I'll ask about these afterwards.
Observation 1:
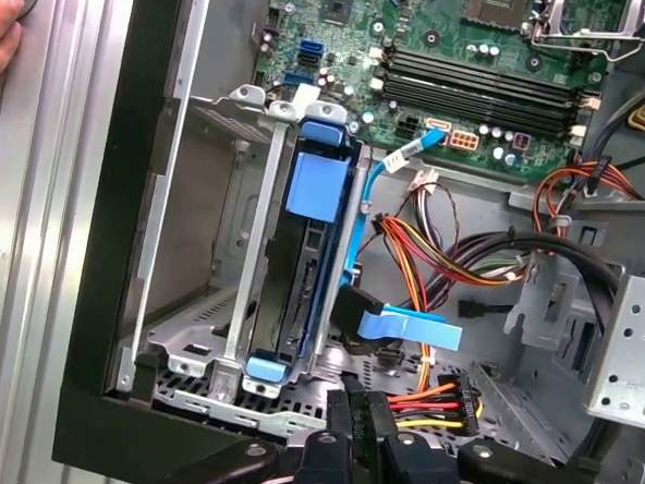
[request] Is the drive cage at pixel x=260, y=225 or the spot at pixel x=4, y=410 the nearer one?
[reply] drive cage at pixel x=260, y=225
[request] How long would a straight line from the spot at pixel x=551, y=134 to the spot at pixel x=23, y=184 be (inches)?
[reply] 16.6
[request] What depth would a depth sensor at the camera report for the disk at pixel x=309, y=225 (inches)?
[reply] 7.4
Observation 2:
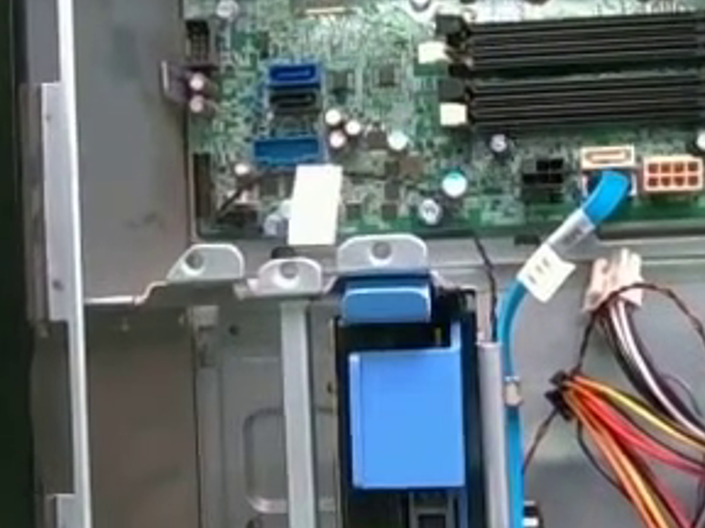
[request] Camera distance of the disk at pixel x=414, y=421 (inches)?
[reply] 7.2
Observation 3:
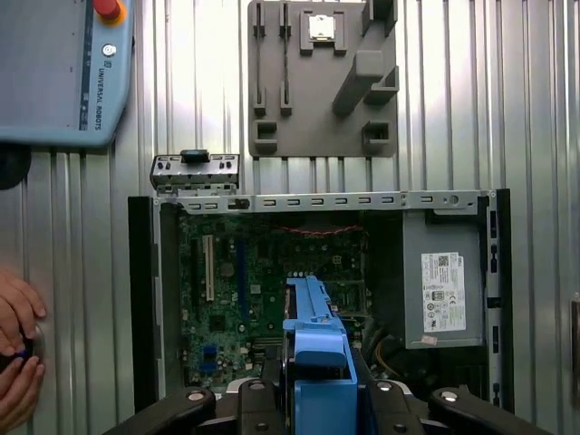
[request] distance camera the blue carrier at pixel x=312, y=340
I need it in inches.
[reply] 5.0
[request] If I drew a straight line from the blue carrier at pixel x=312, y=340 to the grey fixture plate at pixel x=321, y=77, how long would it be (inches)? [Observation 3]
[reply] 17.5
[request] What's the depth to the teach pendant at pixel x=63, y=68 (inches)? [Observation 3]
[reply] 18.1
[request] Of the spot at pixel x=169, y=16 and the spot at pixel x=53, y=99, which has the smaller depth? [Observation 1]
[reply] spot at pixel x=169, y=16
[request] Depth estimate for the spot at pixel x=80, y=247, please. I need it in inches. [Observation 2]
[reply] 7.3
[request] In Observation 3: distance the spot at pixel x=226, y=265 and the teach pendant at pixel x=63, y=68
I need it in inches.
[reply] 13.0
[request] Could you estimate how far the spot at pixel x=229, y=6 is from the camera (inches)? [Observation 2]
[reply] 13.1
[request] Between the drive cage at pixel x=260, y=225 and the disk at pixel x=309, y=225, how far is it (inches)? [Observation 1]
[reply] 0.9
